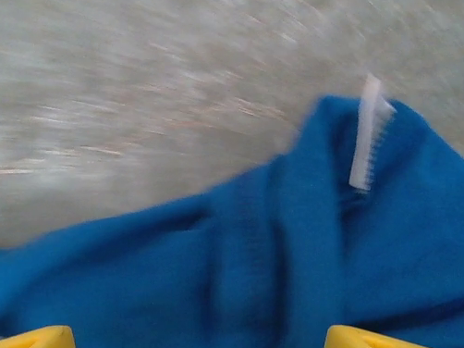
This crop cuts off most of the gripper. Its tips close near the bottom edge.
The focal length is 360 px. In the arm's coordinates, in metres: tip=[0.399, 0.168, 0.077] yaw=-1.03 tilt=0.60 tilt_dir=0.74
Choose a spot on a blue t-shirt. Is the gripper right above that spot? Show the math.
Blue t-shirt: pixel (199, 302)
Where the gripper would land: (208, 325)
Gap right in the image ≈ -0.003 m
Gap up in the image ≈ 0.007 m
Image right, in the arm's axes = (cos(yaw), sin(yaw)) = (cos(-1.03), sin(-1.03)) = (0.515, -0.857)
Image up, in the arm's axes = (-sin(yaw), cos(yaw)) = (0.857, 0.515)
Move = gap right × image right + gap up × image up = -0.003 × (0.515, -0.857) + 0.007 × (0.857, 0.515) = (0.004, 0.006) m
Goal = tip + move = (0.399, 0.168) + (0.004, 0.006) = (0.403, 0.174) m
Distance to move = √(0.004² + 0.006²) = 0.007 m
Lined up (within 0.02 m)? 0.007 < 0.02, so yes
